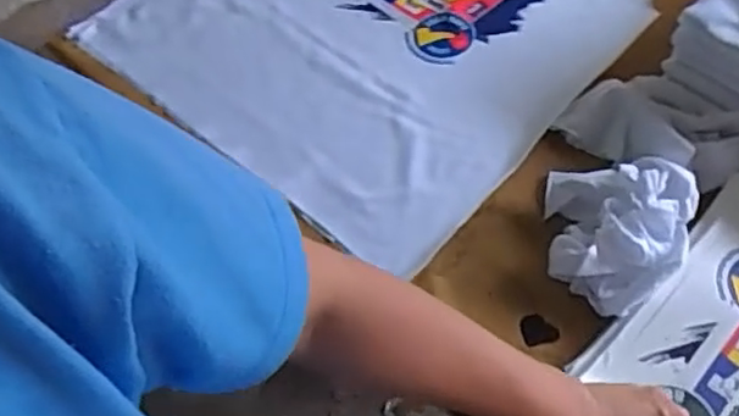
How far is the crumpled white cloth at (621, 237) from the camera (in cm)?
74.6
